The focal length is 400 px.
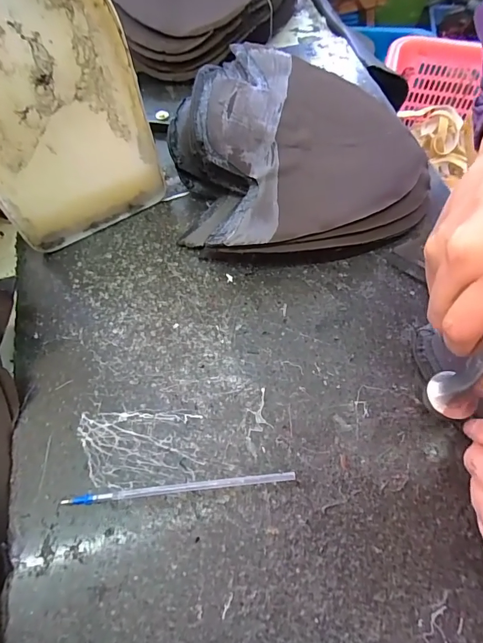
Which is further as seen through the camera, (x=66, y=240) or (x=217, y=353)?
(x=66, y=240)

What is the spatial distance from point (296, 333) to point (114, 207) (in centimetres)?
17.4

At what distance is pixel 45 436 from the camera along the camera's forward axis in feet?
0.782

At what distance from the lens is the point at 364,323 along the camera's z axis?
0.267 m

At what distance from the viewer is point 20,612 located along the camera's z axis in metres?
0.197

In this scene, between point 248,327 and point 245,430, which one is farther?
point 248,327

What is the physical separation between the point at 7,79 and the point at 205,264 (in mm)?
154

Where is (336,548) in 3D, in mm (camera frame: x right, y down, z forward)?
(49, 117, 205)

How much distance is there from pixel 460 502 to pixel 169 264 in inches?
9.25

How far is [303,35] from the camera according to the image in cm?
47.6

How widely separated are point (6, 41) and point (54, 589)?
0.915ft

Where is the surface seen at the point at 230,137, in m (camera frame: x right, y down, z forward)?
(-0.008, -0.134, 0.291)

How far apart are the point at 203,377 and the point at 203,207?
0.481 feet

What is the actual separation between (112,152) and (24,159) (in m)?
0.057

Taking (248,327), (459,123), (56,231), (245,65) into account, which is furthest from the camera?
(459,123)

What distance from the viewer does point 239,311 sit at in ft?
0.901

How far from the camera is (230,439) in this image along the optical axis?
0.764ft

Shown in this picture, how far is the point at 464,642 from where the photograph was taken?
18.5 centimetres

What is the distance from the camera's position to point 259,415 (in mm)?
240

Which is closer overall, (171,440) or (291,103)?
(171,440)

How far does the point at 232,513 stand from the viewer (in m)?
0.214

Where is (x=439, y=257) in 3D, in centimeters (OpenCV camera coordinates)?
(9.6, -3.1, 19.3)

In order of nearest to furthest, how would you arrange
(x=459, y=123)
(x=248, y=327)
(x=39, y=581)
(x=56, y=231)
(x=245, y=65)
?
(x=39, y=581) → (x=248, y=327) → (x=56, y=231) → (x=245, y=65) → (x=459, y=123)
